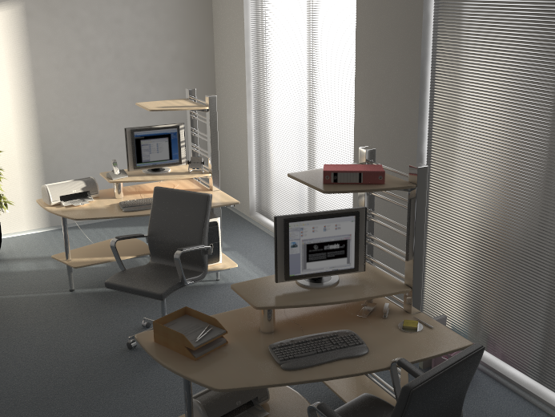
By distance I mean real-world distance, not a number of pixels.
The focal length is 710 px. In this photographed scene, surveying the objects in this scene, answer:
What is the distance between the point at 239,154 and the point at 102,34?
1.87 m

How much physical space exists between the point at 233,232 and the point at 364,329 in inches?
148

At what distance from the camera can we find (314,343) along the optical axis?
140 inches

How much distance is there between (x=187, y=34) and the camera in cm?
771

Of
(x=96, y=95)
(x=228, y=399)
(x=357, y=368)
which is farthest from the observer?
(x=96, y=95)

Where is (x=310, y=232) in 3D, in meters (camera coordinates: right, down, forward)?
(0.18, 0.13, 3.79)

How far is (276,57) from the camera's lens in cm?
680

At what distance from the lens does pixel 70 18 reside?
23.3 feet

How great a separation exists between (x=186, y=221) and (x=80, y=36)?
3.08 meters

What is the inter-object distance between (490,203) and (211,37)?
435 centimetres

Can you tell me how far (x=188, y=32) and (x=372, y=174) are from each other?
464 cm

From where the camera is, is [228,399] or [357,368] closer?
[357,368]

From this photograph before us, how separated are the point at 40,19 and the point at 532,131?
4.97 meters

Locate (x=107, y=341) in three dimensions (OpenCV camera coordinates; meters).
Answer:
(-1.23, 0.96, 5.21)

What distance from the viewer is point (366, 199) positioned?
13.6ft

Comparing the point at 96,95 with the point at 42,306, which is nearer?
the point at 42,306

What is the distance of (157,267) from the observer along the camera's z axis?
523 centimetres

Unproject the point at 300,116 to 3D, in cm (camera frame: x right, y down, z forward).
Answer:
(22, -85, 656)

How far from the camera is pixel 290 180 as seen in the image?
6899 millimetres

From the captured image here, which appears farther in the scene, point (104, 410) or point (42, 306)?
point (42, 306)

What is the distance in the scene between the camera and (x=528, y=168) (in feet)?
13.7

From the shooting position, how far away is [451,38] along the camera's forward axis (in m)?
4.60

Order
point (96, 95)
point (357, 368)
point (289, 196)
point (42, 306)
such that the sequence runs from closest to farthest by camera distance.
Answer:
1. point (357, 368)
2. point (42, 306)
3. point (289, 196)
4. point (96, 95)
